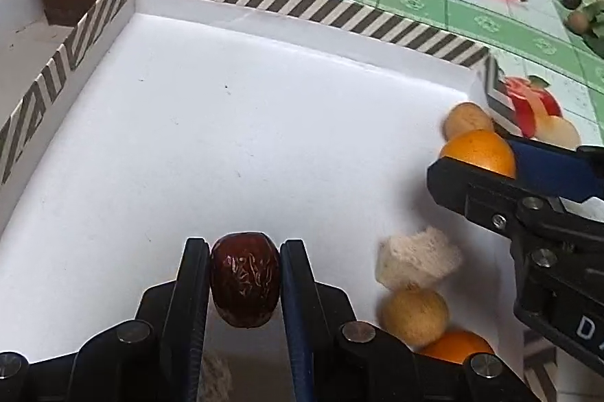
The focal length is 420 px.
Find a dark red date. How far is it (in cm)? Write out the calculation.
Location: (245, 279)
Opposite edges: (245, 232), (245, 327)
Span in the image = 327 - 232 = 95 px
Real span: about 2.7 cm
Distance from the camera = focal length * real span / span in the image = 420 * 2.7 / 95 = 11.9 cm
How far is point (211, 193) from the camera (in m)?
0.18
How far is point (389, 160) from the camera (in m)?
0.20
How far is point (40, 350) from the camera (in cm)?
13.2
